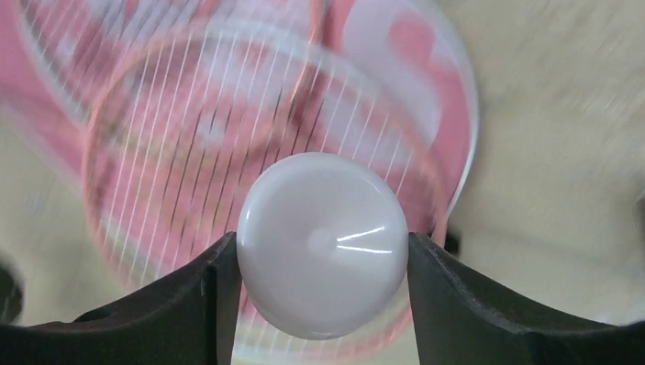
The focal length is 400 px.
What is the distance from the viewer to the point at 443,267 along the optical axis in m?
0.10

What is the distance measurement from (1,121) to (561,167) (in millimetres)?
405

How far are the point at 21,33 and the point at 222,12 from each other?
6.30 inches

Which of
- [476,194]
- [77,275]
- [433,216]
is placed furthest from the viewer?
[77,275]

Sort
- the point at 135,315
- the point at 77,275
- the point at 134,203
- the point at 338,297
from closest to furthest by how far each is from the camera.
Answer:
the point at 135,315 < the point at 338,297 < the point at 134,203 < the point at 77,275

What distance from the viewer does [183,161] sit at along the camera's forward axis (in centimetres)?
26.3

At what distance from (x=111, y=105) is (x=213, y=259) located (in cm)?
21.4

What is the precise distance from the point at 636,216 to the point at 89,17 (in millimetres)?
368

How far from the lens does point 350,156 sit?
238 millimetres

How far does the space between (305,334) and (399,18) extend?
17.6 cm

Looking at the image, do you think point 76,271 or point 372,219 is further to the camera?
point 76,271

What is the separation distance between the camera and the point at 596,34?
218 mm

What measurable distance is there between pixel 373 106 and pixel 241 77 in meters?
0.08

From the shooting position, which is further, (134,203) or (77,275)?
(77,275)

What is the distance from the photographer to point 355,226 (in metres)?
0.13

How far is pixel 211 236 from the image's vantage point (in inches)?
10.25

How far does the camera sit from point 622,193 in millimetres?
219

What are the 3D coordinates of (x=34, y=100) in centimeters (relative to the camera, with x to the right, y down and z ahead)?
(-21.3, -6.1, 29.8)

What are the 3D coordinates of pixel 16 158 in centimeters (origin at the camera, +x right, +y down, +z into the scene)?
(-24.3, -1.9, 31.8)

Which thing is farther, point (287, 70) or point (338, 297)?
point (287, 70)

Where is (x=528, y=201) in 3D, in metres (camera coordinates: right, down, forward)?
(0.122, 0.011, 0.231)

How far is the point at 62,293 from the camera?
12.50 inches

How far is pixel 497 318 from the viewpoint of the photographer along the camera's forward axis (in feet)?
0.23
